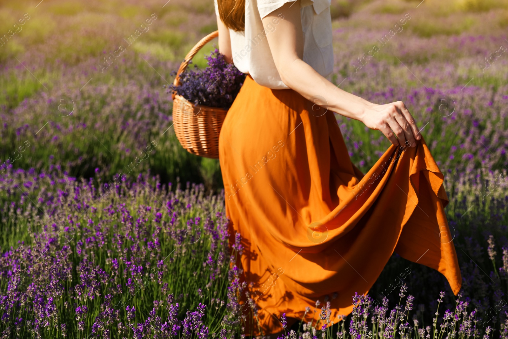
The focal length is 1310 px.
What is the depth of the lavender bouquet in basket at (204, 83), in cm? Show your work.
Edges: (217, 49), (177, 94)
True span ≈ 19.4 cm
Apparent span = sqrt((217 - 177)^2 + (94 - 49)^2) = 60 px
Depth = focal length * true span / apparent span = 1310 * 19.4 / 60 = 423.6 cm
